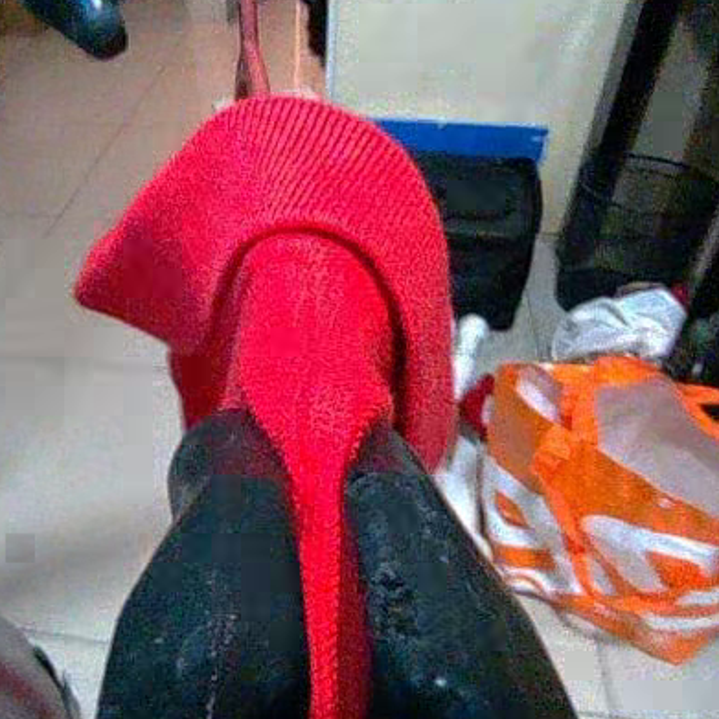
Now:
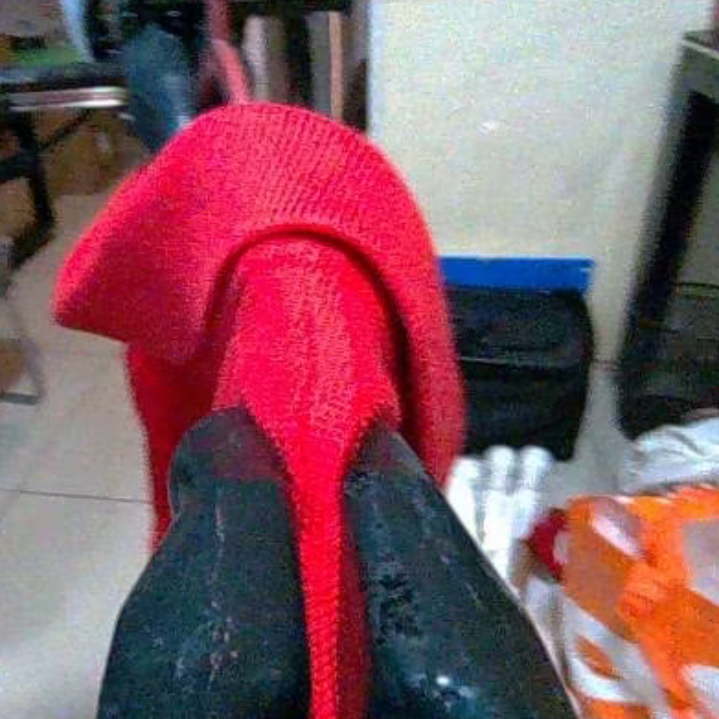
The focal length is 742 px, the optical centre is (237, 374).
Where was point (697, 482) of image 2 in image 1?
[621, 352]
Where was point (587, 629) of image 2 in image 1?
[504, 485]
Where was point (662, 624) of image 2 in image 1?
[569, 480]
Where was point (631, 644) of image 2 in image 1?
[541, 497]
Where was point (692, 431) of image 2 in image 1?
[622, 303]
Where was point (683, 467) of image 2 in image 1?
[610, 338]
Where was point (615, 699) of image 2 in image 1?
[522, 545]
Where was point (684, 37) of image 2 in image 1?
out of view
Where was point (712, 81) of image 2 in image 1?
out of view
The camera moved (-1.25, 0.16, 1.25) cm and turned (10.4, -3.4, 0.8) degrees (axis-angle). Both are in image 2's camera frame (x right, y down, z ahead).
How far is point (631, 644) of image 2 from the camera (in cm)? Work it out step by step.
In image 1: (541, 497)
Lens distortion: small
Corrected for the turn = (541, 497) rotated by (-10.4, 3.4, -0.8) degrees = (613, 642)
Disparity in x = 613 - 631 = -18 px
Pixels from centre = 613 - 237 = 376 px
Depth = (focal length * move right - pixels from centre * move ahead) / disparity = (742 * (-1.25) - 376 * 1.25) / (-18) = (-927.5 - 470) / (-18) = -1397.5 / (-18) = 77.6 cm
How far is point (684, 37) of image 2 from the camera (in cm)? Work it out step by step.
In image 1: out of view, so can't triangulate
Depth: about 116.4 cm
